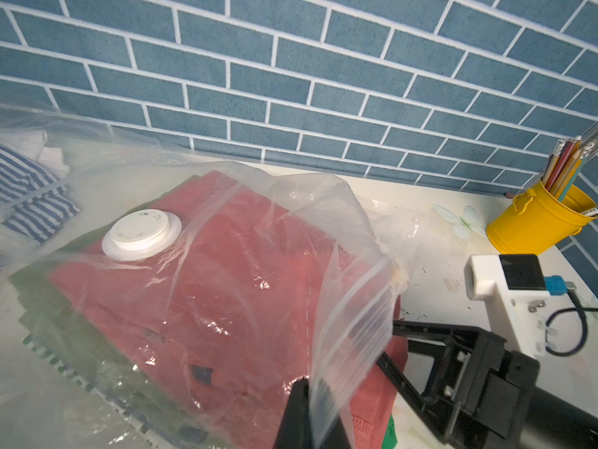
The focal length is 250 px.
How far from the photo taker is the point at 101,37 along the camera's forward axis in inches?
13.02

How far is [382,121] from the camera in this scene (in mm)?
440

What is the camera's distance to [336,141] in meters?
0.464

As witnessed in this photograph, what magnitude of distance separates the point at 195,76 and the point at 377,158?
0.338 m

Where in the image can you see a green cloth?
(391,431)

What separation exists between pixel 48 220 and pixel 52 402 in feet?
0.614

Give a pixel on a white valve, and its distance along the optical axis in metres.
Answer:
(142, 235), 0.211 metres

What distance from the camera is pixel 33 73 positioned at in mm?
355

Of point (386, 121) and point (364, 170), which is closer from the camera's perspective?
point (386, 121)

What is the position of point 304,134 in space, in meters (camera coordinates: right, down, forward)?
(0.011, -0.148, 0.448)

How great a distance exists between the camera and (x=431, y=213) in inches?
18.25

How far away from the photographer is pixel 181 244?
220 millimetres

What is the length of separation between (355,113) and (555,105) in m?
0.369

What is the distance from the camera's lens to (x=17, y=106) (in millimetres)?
377

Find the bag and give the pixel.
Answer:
(261, 217)

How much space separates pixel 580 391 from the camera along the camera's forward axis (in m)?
0.310

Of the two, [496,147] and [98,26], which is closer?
[98,26]

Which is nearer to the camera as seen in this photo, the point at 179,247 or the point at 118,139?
the point at 179,247

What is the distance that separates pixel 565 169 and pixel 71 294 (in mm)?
598

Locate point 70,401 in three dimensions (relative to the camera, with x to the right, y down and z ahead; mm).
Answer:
(-183, 133, 205)
